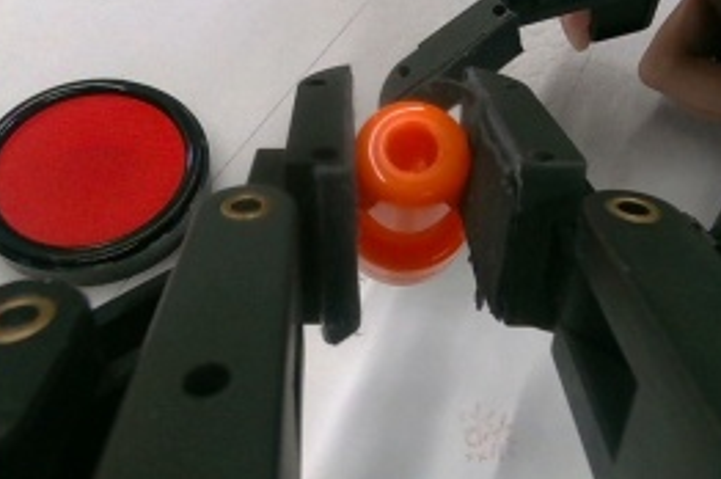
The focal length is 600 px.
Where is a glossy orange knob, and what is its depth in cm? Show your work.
Location: (411, 141)
Endpoints: (412, 103), (412, 282)
Size in the image = 282 - 103 = 179 px
Physical size ≈ 3.4 cm
Distance from the camera = focal length · physical size / size in the image = 600 · 3.4 / 179 = 11.4 cm
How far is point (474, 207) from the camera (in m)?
0.102
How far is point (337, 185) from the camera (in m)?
0.084
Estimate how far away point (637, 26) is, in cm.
17.4
